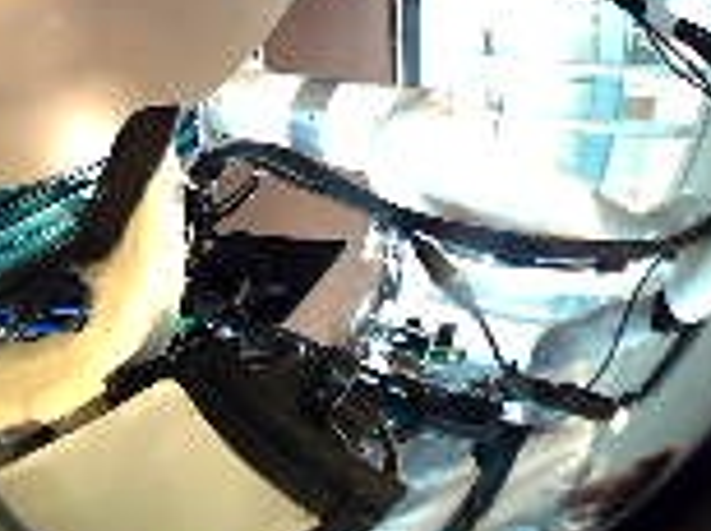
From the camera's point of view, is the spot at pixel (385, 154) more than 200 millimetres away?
yes

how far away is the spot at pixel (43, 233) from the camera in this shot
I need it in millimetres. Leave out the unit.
282

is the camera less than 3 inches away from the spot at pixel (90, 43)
no

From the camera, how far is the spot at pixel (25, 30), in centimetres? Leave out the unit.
11.9

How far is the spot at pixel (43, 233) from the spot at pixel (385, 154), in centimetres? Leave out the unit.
33.3

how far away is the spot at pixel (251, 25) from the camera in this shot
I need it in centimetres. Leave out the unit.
29.8

